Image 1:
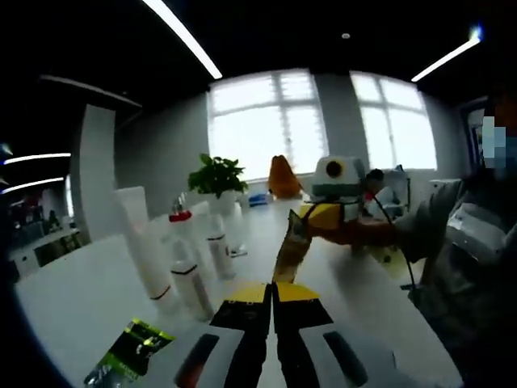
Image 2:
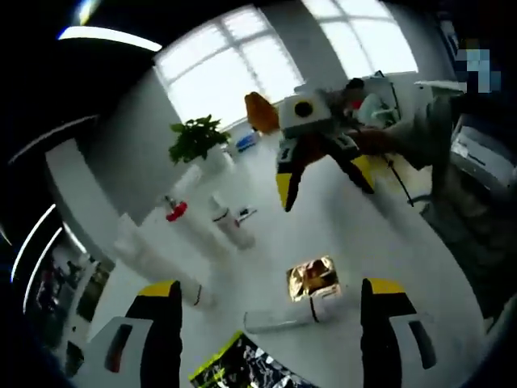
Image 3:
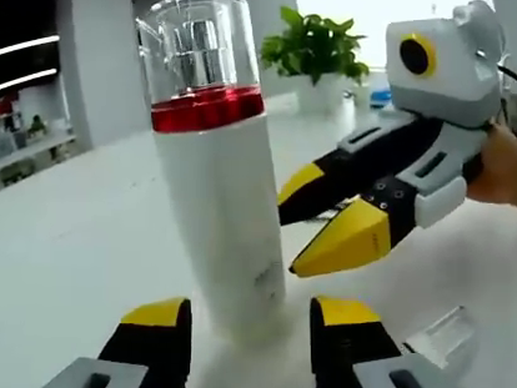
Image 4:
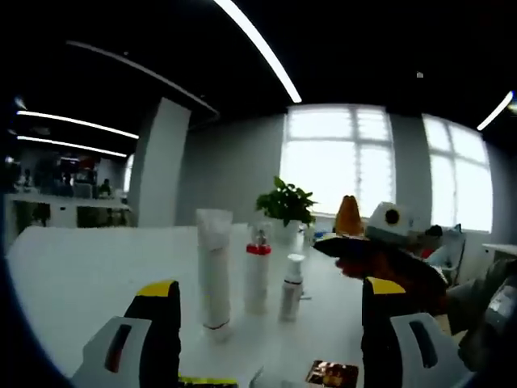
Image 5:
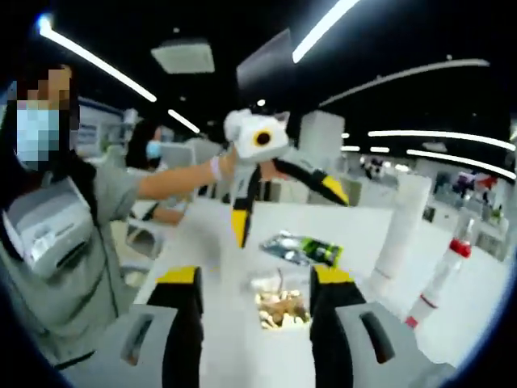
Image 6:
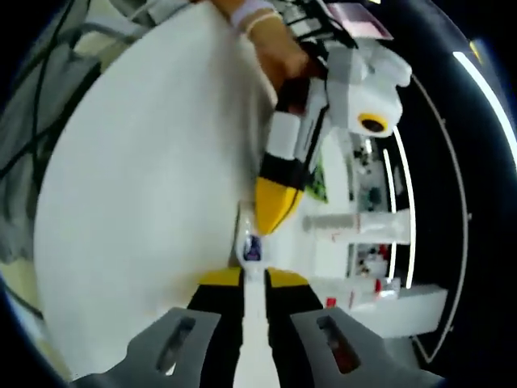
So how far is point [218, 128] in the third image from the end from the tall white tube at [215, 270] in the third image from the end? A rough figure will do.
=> About 3.4 meters
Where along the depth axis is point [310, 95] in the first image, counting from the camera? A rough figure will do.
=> About 2.1 meters
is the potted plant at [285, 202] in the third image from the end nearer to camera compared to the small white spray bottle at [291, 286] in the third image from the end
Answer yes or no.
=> No
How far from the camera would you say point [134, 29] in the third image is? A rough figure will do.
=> About 2.1 meters
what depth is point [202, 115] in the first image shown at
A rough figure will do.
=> About 2.2 meters
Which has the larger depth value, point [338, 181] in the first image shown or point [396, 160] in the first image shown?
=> Point [396, 160] in the first image shown
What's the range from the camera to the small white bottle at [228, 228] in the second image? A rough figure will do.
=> About 0.3 meters
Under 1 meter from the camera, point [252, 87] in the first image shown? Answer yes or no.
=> No
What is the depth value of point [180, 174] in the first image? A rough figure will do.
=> About 2.4 meters
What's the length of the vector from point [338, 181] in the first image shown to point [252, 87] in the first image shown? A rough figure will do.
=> About 2.6 meters
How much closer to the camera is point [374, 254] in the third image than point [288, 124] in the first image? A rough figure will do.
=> 2.1 meters
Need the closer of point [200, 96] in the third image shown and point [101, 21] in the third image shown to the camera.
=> Point [200, 96] in the third image shown
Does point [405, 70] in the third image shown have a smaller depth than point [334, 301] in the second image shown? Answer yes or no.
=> Yes
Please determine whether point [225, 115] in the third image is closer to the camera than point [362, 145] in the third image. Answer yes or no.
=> Yes
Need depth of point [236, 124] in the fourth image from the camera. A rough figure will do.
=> About 2.9 meters
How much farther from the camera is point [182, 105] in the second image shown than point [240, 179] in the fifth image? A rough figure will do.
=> 1.6 meters
